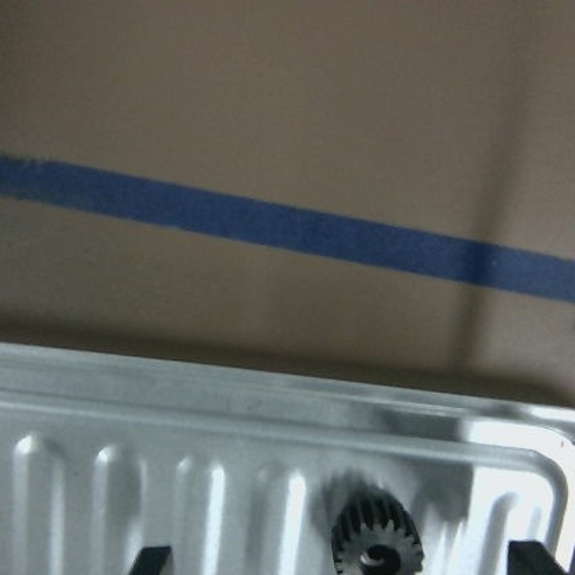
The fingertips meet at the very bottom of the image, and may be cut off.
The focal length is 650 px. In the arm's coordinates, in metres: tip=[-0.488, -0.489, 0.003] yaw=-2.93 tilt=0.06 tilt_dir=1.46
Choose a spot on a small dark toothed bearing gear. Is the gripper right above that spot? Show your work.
Small dark toothed bearing gear: pixel (375, 539)
Where the gripper would land: (337, 567)
Offset right in the picture ≈ 0.008 m
Offset up in the picture ≈ 0.009 m
Picture right, in the arm's axes = (cos(yaw), sin(yaw)) = (cos(-2.93), sin(-2.93)) = (-0.978, -0.210)
Picture up, in the arm's axes = (-sin(yaw), cos(yaw)) = (0.210, -0.978)
Move = offset right × picture right + offset up × picture up = 0.008 × (-0.978, -0.210) + 0.009 × (0.210, -0.978) = (-0.006, -0.010) m
Goal = tip + move = (-0.488, -0.489) + (-0.006, -0.010) = (-0.494, -0.499) m
Length of the move = √((-0.006)² + (-0.010)²) = 0.012 m
Lined up (within 0.02 m)? 0.012 < 0.02, so yes
